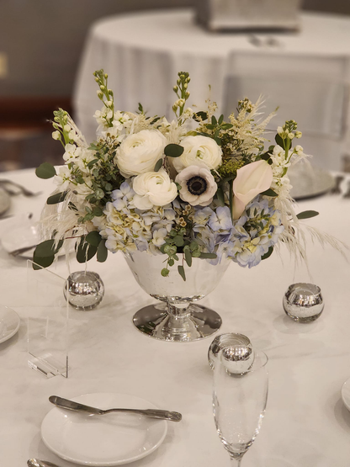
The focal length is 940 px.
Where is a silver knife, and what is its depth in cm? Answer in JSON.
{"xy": [96, 411], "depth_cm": 127.8}
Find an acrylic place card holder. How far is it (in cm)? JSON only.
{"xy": [47, 322], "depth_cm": 139.1}
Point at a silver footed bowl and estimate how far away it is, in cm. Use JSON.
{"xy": [176, 298], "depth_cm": 147.9}
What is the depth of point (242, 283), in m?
1.70
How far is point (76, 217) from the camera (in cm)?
139.8
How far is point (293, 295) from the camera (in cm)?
154.5
